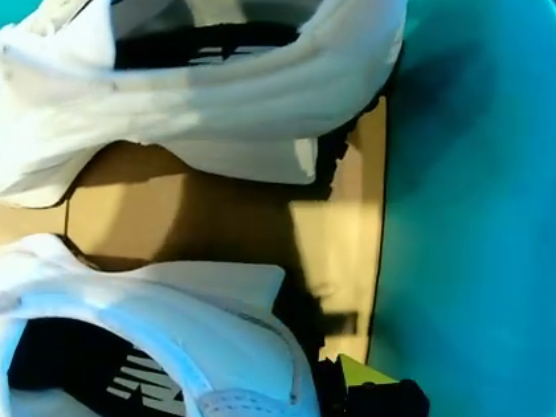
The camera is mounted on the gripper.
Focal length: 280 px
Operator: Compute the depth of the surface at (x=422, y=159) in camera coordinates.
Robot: 12.7 cm
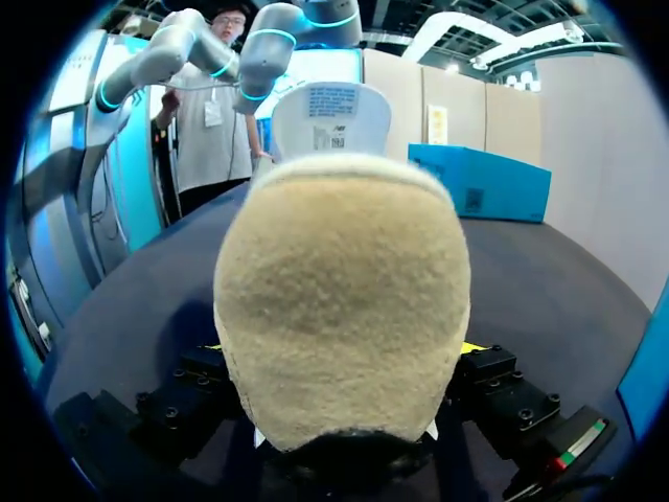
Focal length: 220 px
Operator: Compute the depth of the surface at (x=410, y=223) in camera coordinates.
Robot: 4.3 cm
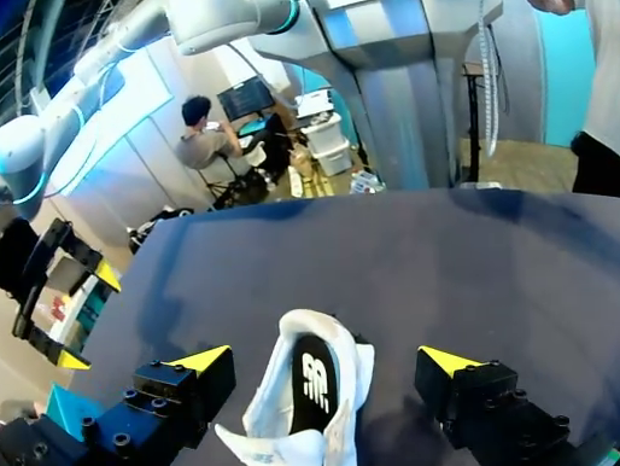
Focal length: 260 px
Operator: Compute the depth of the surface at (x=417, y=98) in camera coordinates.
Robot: 55.9 cm
